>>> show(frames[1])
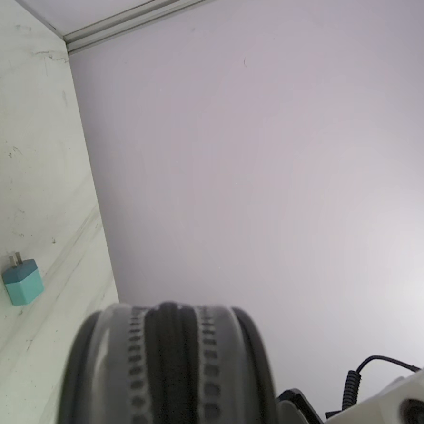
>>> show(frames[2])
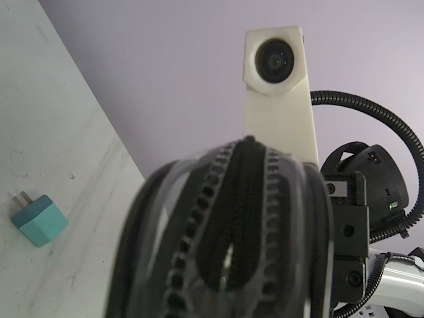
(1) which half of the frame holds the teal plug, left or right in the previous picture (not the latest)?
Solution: left
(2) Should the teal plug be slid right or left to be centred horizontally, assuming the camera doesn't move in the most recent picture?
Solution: right
